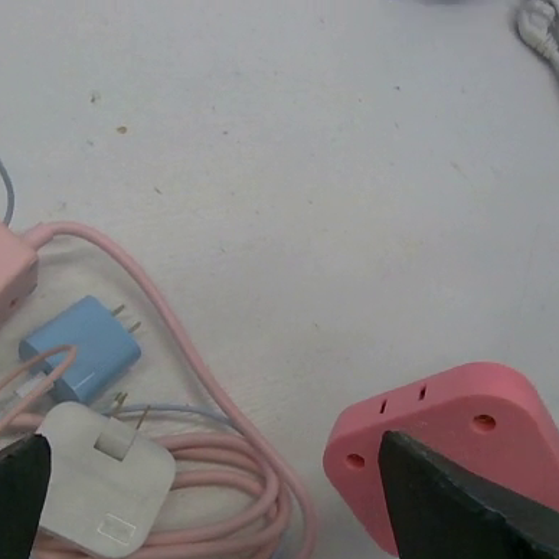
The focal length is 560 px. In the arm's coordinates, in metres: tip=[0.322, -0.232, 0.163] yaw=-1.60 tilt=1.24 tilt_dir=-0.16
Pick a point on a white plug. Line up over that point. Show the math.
White plug: pixel (111, 481)
Where the gripper would land: (132, 494)
Error right in the picture ≈ -0.009 m
Error up in the picture ≈ 0.005 m
Picture right, in the arm's axes = (cos(yaw), sin(yaw)) = (cos(-1.60), sin(-1.60)) = (-0.029, -1.000)
Picture up, in the arm's axes = (-sin(yaw), cos(yaw)) = (1.000, -0.029)
Move = error right · picture right + error up · picture up = -0.009 · (-0.029, -1.000) + 0.005 · (1.000, -0.029) = (0.005, 0.009) m
Goal = tip + move = (0.322, -0.232) + (0.005, 0.009) = (0.327, -0.223) m
Length of the move = √(0.005² + 0.009²) = 0.010 m
Already lined up (within 0.02 m)? 0.010 < 0.02, so yes
